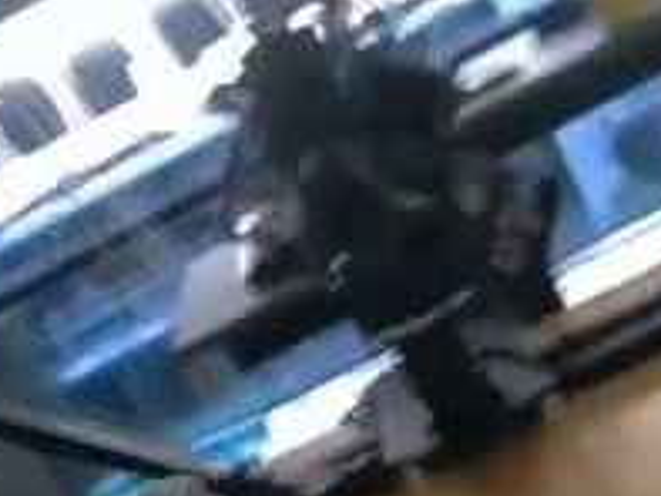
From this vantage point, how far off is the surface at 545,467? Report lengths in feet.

2.2 ft

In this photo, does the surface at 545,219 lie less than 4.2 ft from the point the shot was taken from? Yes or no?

yes

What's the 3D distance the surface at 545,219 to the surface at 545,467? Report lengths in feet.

0.6 ft

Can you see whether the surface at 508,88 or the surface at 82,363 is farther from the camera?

the surface at 82,363

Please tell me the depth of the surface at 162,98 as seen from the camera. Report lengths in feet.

12.1 ft

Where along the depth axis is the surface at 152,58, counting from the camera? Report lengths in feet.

12.1 ft

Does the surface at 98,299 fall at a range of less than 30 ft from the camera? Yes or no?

yes

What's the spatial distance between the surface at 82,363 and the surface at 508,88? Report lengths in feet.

9.1 ft

